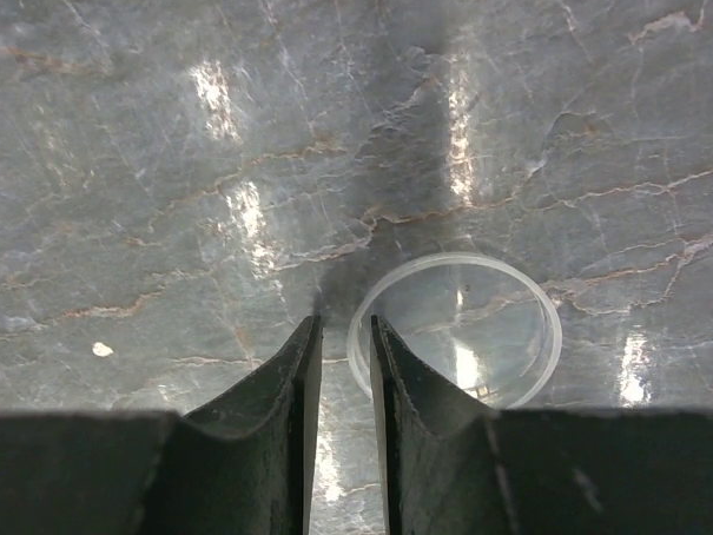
**Question:** Is point 410,121 at less than 7 centimeters from the camera?
**Answer:** no

**Question:** Estimate how far from the lens point 595,325 is. Use cm. Number only.
**Answer:** 14.8

**Question:** How much distance separates the camera from point 712,127? Use cm. Number only.
**Answer:** 11.8

**Question:** Of point 370,272 and point 457,76, which one is farther from the camera?
**Answer:** point 370,272

**Question:** Relative to the camera, is point 217,28 nearer than point 261,393?
**Answer:** no

**Question:** Say how far point 370,272 is from point 261,393. Use cm. Number only.
**Answer:** 6.6

**Question:** I'm wondering how far point 457,76 is from point 217,28. Use cm. Number only.
**Answer:** 6.2

